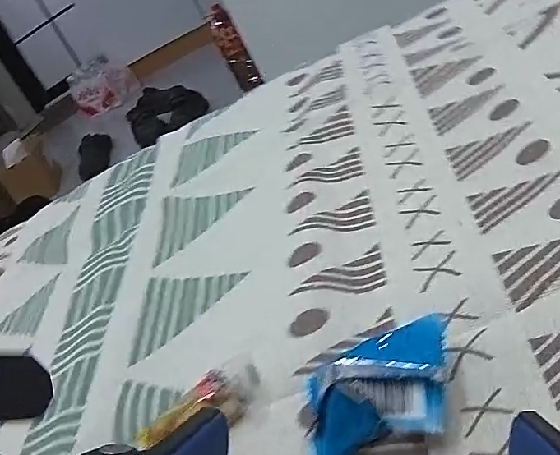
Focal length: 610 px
In this image, the depth of the blue packet at pixel (x=381, y=388) is roughly 19.3cm.
From the lens, point (x=117, y=62) is about 255.8cm away.
Of point (x=182, y=46) and point (x=468, y=71), the one farther from the camera is point (x=182, y=46).
Of the two, point (x=160, y=325) and point (x=154, y=190), the farther is point (x=154, y=190).
